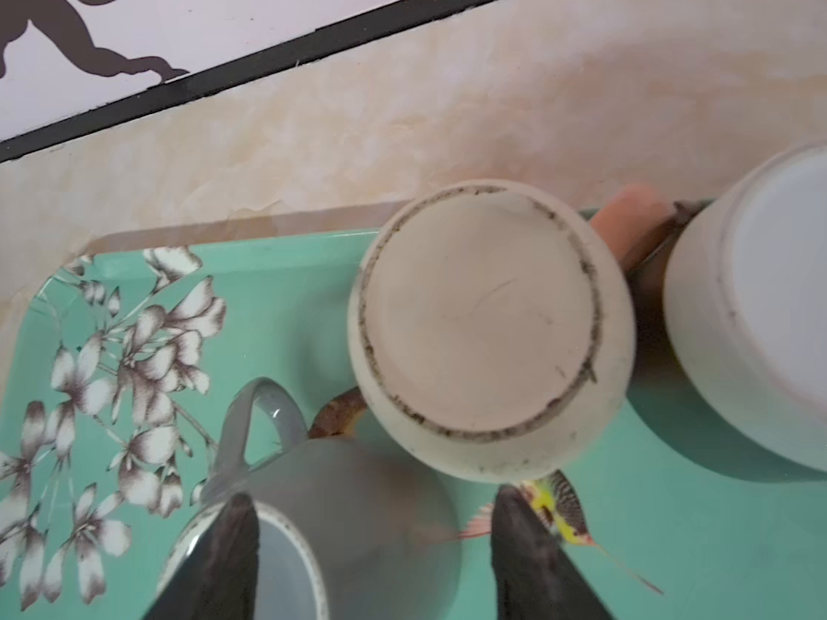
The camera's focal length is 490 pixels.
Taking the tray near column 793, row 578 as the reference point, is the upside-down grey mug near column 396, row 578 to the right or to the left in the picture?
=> left
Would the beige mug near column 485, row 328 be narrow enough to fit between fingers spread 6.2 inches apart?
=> yes
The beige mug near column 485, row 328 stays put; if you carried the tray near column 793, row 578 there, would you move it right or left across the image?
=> left
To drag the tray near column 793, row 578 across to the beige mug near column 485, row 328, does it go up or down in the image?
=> up
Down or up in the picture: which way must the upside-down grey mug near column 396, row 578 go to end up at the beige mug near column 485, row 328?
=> up
